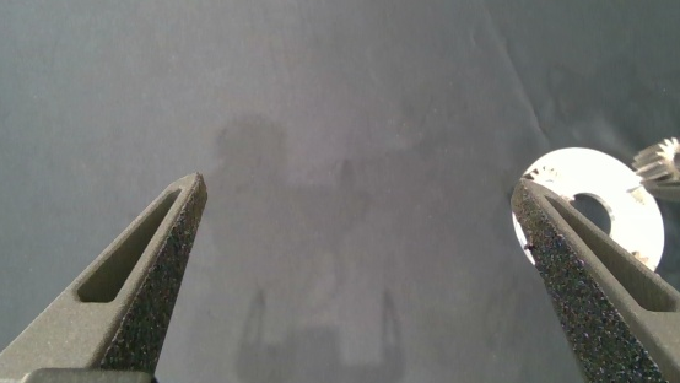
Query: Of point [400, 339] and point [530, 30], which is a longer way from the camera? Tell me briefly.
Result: Probably point [530, 30].
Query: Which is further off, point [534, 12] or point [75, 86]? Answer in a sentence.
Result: Point [534, 12] is deeper.
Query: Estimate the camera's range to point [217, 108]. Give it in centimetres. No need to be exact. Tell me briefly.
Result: 37 cm, roughly.
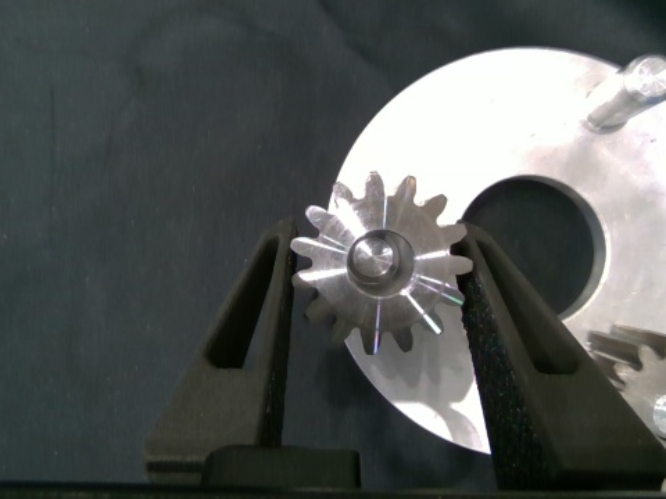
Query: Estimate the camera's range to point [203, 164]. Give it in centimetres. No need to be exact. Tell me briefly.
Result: 16 cm, roughly.
